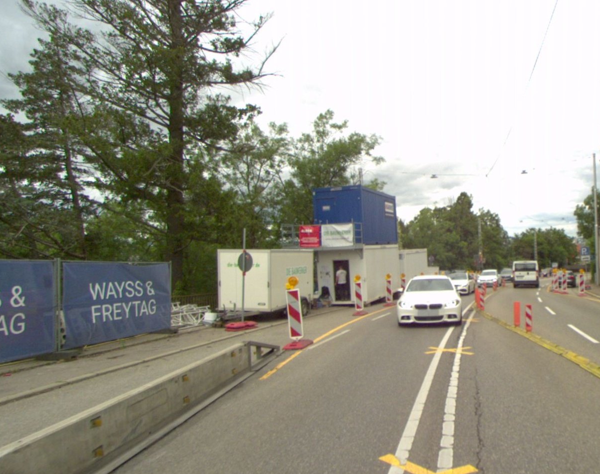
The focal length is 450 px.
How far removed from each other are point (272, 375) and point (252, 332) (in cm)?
643

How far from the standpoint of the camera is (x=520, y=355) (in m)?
7.80

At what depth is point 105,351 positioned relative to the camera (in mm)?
12084

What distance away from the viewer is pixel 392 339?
10971 millimetres

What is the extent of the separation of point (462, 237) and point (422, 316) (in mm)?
56053

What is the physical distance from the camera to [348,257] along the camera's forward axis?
2190 cm

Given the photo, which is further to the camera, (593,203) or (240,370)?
(593,203)

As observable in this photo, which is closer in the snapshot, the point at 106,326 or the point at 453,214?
the point at 106,326

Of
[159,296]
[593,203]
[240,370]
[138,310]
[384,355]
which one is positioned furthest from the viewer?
[593,203]

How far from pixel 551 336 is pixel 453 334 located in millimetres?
2470

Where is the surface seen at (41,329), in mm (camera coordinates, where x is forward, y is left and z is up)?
(10282, 4589, -1811)

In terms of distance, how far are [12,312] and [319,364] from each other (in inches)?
212

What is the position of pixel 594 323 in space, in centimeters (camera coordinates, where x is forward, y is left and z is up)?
(1127, -848, -246)

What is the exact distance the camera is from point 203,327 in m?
15.4

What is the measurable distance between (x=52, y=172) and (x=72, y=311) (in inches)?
383

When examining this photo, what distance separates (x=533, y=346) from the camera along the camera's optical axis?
8.42 m

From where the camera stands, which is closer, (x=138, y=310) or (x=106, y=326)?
(x=106, y=326)

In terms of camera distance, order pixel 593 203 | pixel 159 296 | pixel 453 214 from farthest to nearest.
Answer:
pixel 453 214 → pixel 593 203 → pixel 159 296

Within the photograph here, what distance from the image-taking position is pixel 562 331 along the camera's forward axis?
1027cm

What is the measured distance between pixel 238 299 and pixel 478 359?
387 inches

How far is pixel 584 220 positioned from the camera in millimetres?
35883

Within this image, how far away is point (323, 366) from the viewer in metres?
8.37

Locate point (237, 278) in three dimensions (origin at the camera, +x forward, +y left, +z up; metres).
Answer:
(16.17, 1.79, -1.42)
